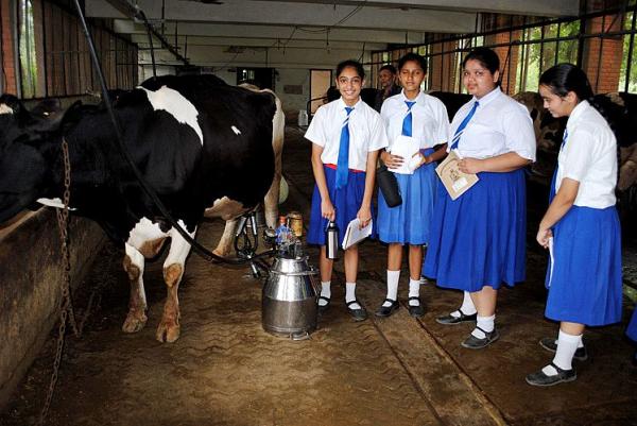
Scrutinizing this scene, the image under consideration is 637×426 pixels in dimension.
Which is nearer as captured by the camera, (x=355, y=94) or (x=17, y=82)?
(x=355, y=94)

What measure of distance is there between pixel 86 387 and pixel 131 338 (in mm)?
673

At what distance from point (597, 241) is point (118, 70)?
60.8 feet

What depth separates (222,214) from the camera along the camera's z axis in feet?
16.0

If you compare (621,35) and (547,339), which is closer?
(547,339)

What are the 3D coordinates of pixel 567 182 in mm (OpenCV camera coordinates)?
(1311, -162, 2963)

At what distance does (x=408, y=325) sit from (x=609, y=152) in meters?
1.86

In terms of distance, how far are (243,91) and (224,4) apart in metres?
7.10

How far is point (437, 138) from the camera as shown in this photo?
13.3 ft

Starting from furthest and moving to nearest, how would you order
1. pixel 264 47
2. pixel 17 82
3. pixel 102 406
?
pixel 264 47 > pixel 17 82 > pixel 102 406

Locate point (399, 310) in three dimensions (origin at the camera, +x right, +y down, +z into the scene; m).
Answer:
(0.64, 0.77, 4.41)

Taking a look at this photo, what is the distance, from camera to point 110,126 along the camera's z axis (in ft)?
11.5

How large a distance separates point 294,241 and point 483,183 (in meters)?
1.35

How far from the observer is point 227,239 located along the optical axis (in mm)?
5746

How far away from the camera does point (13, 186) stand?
125 inches

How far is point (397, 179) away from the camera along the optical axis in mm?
4023

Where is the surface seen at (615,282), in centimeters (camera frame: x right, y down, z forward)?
(166, 39, 315)

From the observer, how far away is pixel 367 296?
188 inches

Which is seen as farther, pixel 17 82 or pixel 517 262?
pixel 17 82

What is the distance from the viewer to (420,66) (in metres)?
3.95

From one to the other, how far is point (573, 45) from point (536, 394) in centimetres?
1000

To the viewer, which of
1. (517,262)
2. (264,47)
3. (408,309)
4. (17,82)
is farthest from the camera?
(264,47)

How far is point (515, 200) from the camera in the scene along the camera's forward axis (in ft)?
11.8
